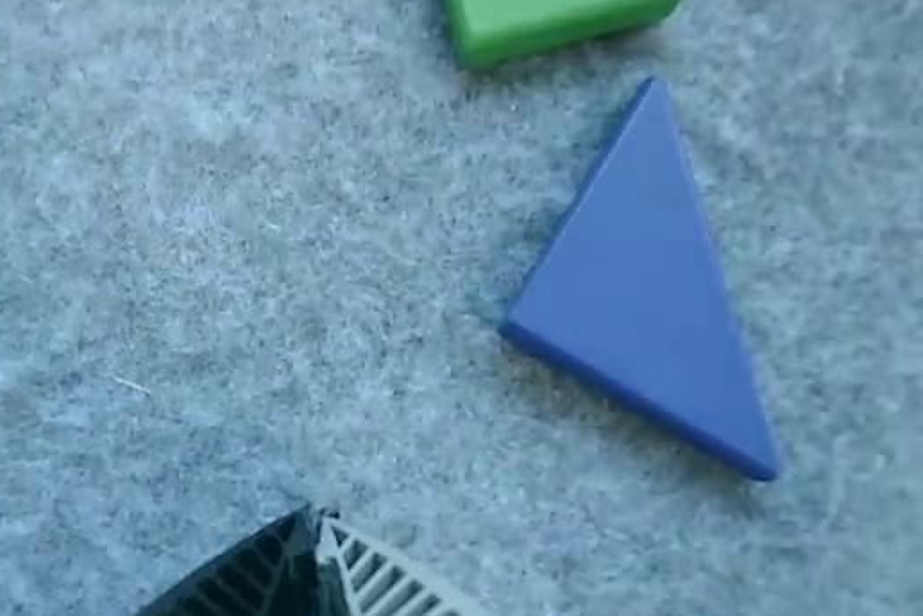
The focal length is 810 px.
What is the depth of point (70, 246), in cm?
13.6
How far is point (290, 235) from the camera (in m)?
0.134
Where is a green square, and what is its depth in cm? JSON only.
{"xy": [499, 18], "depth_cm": 12.5}
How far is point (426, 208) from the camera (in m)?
0.133
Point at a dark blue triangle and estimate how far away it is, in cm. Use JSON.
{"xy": [623, 303], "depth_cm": 12.1}
